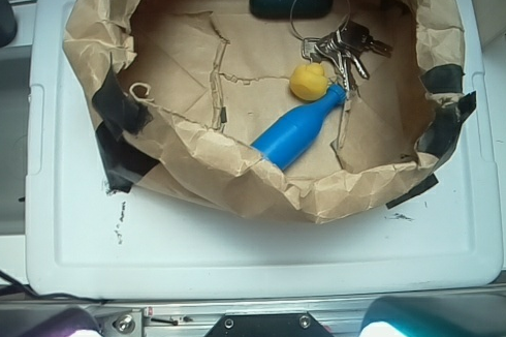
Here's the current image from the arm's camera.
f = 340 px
### How wide must the gripper open to fit around the yellow duck?
3.3 cm

### From this vantage point, how far off is the yellow duck?
27.8 cm

